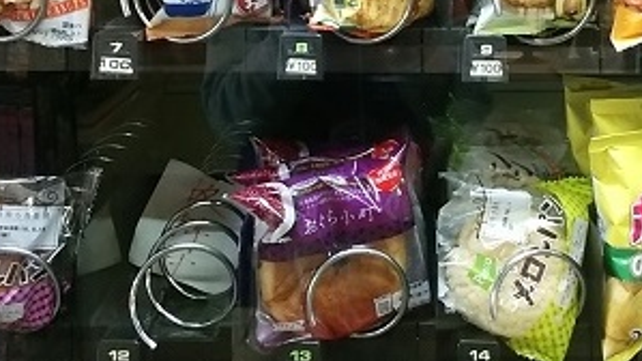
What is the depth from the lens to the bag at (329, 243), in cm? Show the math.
Opposite edges: (333, 153), (333, 341)
Real size across the line of sight ≈ 14.0 cm
Apparent size = 341 - 153 = 188 px
Focal length ≈ 1050 px
Depth = focal length · real size / apparent size = 1050 · 14.0 / 188 = 78.2 cm
